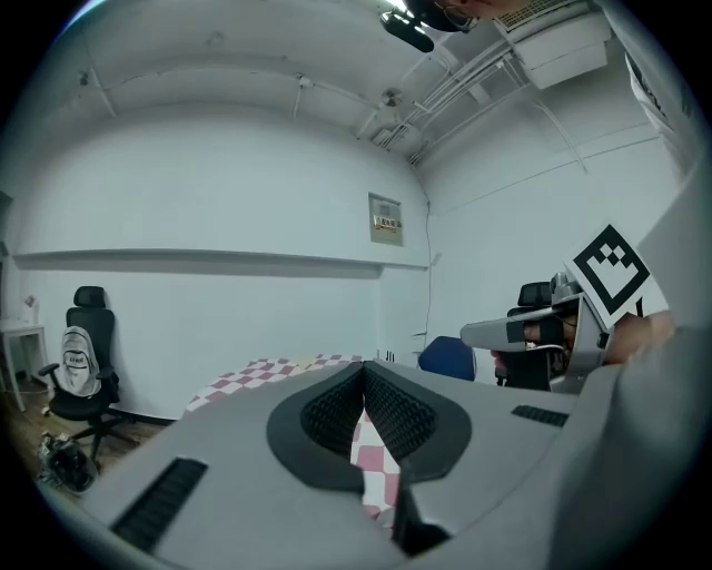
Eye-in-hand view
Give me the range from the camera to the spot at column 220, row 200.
The spot at column 220, row 200 sits about 93 cm away.

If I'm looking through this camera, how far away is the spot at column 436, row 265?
It's about 195 cm away.

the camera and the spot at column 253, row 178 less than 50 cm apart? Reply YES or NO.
NO

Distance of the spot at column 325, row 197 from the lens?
The spot at column 325, row 197 sits about 136 cm away.

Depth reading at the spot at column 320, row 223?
About 132 cm.

